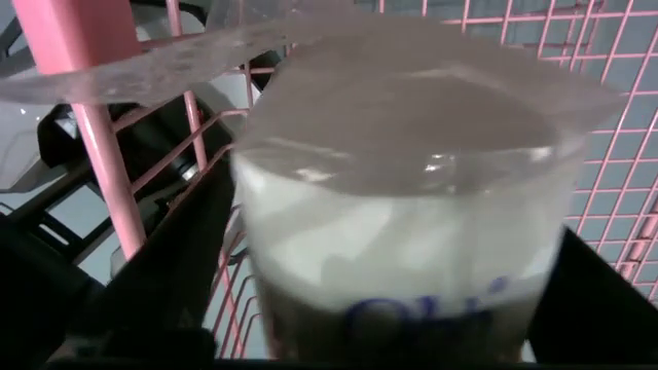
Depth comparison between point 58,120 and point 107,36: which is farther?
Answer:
Point 58,120.
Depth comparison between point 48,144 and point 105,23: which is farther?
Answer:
Point 48,144.
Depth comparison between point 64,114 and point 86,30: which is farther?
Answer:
Point 64,114.
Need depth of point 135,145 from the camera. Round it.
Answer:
About 62 cm.
